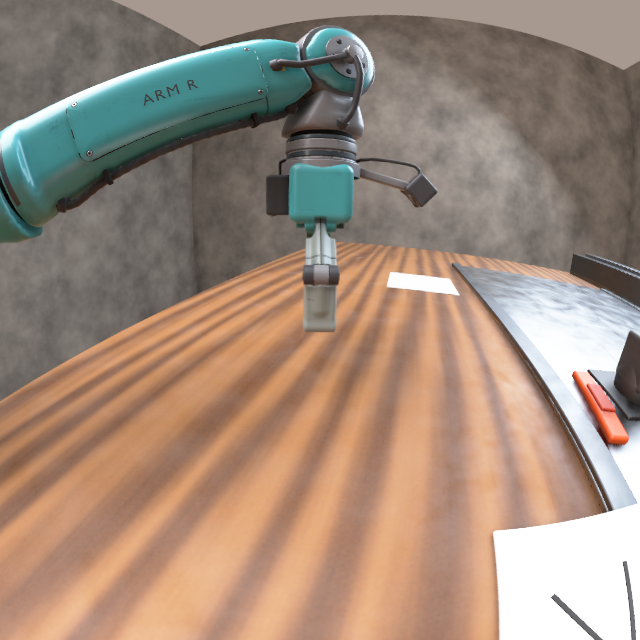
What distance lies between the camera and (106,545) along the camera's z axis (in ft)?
0.36

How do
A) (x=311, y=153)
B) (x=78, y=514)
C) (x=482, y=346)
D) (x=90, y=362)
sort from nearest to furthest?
(x=78, y=514), (x=311, y=153), (x=90, y=362), (x=482, y=346)

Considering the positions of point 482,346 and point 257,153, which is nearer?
point 482,346

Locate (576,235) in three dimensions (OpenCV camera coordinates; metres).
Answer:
(1.850, -0.609, 1.598)

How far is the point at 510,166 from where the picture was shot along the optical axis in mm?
1604

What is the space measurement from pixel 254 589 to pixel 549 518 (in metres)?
0.18

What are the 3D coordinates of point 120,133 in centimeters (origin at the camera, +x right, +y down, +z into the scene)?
(-12.6, -11.8, 13.8)

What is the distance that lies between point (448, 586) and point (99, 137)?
1.055 ft

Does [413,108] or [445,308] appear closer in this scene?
[445,308]

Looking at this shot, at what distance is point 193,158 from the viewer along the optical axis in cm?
217.6

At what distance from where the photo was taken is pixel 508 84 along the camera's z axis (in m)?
1.38

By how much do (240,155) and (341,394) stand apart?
2.33 metres

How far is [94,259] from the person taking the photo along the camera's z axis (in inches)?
58.49

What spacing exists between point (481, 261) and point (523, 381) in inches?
39.15

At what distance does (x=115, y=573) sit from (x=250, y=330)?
0.33 meters

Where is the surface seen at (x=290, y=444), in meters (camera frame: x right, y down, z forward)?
(-0.022, 0.091, 0.210)

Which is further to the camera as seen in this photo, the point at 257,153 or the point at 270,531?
the point at 257,153

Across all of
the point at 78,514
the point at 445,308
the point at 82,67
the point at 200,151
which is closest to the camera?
the point at 78,514

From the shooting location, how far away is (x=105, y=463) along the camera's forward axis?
167mm

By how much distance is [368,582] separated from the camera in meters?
0.11

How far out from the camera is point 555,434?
20.0 cm

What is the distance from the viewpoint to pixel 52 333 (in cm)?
124.2

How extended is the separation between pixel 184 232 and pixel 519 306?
2445mm
